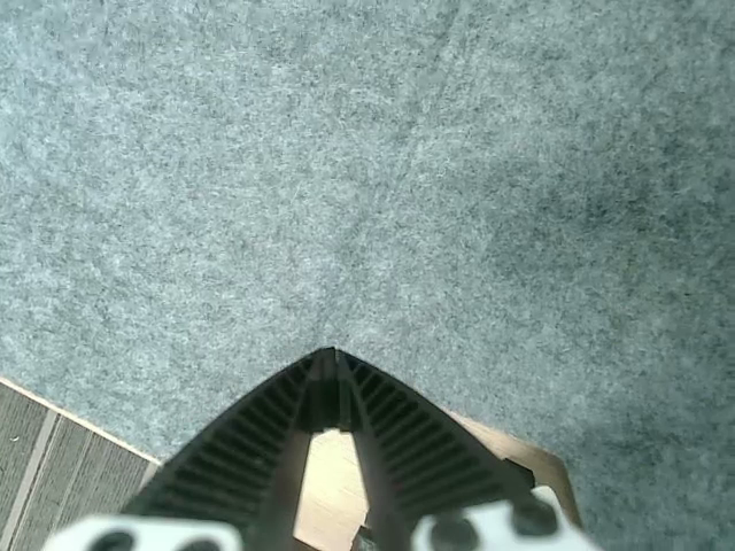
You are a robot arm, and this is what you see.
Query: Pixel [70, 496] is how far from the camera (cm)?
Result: 108.7
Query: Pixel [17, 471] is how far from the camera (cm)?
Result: 107.2
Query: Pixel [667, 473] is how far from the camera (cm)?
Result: 22.6
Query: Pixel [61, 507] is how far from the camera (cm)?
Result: 108.6
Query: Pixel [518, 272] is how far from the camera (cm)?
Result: 22.4
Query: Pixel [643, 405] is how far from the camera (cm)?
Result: 22.5
